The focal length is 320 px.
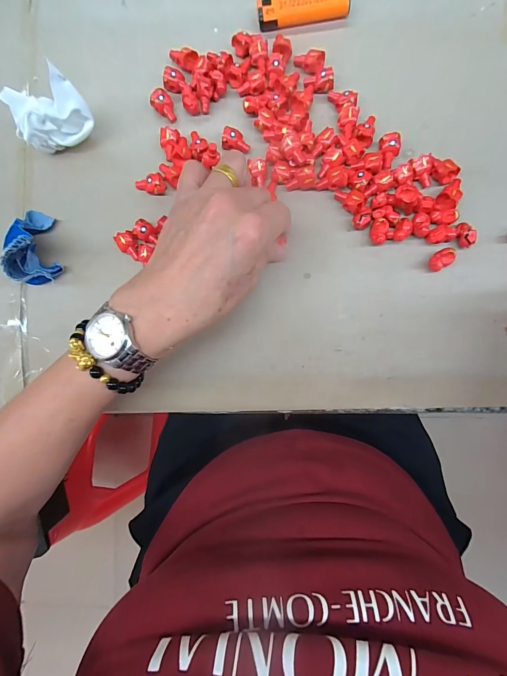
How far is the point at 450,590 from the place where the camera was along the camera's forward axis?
184 mm

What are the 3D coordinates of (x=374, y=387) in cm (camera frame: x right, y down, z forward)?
(10.2, 4.1, 26.8)

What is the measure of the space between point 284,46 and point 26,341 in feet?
1.131

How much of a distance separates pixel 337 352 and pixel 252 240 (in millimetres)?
124

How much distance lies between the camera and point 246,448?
0.320m

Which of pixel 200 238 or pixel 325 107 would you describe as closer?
pixel 200 238

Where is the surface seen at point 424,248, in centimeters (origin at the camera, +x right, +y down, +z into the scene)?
(14.2, -7.4, 26.5)

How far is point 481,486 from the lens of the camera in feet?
2.981

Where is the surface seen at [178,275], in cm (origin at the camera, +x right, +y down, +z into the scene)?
(-4.7, -3.9, 19.8)

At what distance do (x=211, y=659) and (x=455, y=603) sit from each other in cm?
13.6

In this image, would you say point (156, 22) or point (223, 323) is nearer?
point (223, 323)

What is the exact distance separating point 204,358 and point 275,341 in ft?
0.207

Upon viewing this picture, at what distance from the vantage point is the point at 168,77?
10.83 inches

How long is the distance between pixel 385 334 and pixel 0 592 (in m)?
0.313

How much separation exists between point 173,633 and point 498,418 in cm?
103.7

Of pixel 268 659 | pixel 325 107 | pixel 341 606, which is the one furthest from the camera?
pixel 325 107

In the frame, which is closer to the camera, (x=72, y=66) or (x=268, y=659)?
(x=268, y=659)

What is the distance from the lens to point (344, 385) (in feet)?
0.886

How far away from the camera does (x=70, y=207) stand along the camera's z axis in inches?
11.40

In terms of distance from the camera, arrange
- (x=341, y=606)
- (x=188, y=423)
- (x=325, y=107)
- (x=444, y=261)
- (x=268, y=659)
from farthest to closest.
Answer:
(x=188, y=423) > (x=325, y=107) > (x=444, y=261) > (x=341, y=606) > (x=268, y=659)

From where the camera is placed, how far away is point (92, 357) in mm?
196

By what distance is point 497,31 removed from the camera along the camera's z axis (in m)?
0.278

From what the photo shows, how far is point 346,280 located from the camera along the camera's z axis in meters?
0.268
